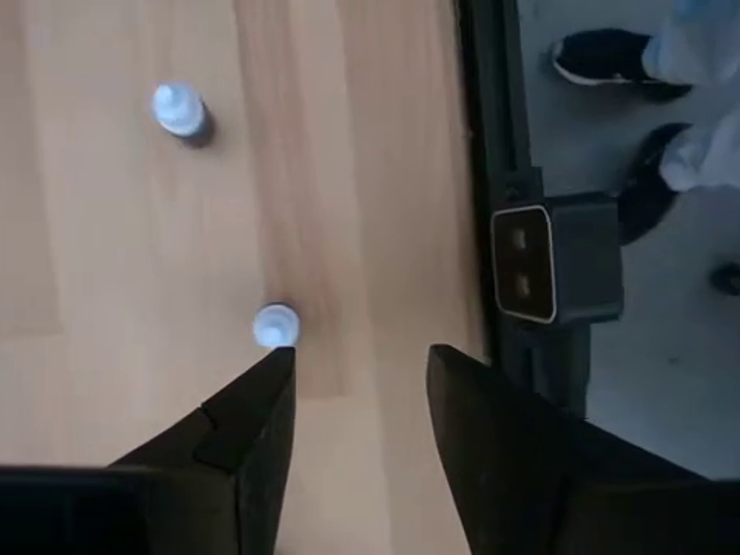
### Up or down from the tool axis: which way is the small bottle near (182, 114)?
Go up.

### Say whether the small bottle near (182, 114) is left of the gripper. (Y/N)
Y

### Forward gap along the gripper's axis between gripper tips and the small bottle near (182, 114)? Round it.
Looks like 11 centimetres.

